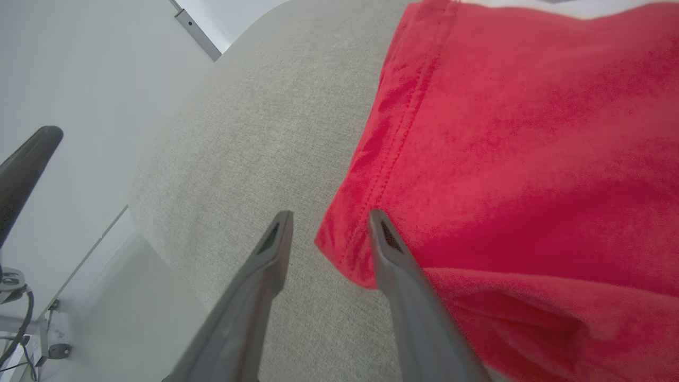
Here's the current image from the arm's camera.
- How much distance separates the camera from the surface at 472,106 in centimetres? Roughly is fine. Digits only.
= 12
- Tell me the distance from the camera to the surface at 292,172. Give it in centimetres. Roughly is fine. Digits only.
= 21
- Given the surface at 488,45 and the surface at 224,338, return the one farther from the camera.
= surface at 488,45
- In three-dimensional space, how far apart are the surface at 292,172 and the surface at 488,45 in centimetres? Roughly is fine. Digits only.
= 15
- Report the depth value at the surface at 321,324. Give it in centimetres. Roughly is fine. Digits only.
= 15
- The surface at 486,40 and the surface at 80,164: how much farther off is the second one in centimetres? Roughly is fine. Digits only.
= 61
